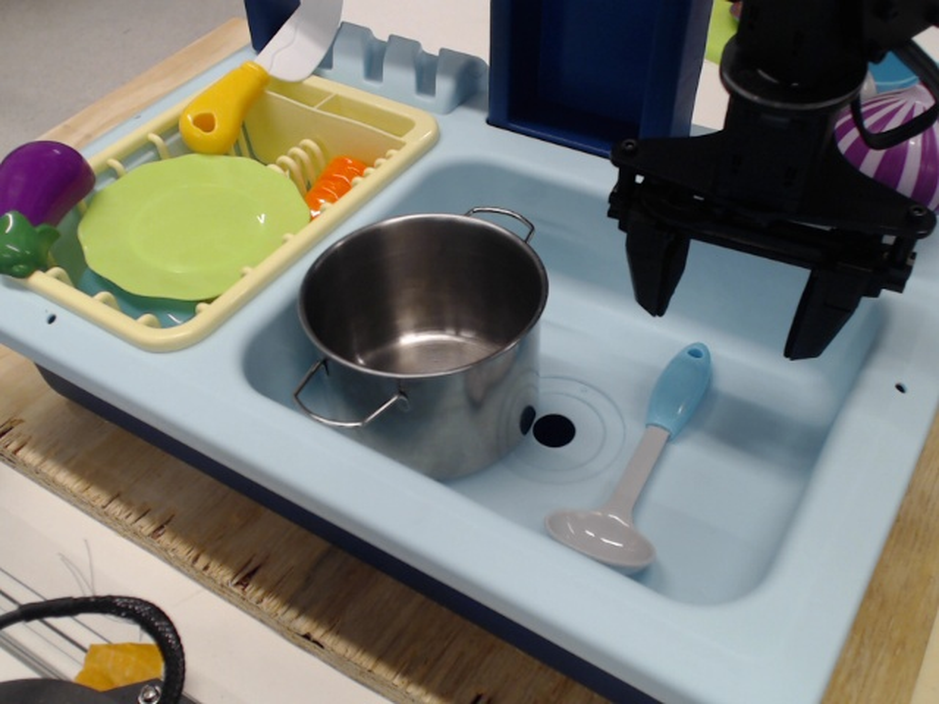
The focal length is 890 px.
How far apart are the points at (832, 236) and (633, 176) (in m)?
0.068
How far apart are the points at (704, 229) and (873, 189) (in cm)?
5.3
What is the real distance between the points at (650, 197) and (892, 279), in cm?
8.1
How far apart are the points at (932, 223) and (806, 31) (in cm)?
8.0
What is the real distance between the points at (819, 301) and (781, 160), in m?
0.055
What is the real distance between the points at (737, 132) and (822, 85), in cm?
2.8
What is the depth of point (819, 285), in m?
0.288
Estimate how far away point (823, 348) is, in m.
0.312
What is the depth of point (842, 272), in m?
0.280
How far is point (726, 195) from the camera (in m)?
0.281
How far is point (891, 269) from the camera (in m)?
0.282
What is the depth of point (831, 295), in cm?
28.9
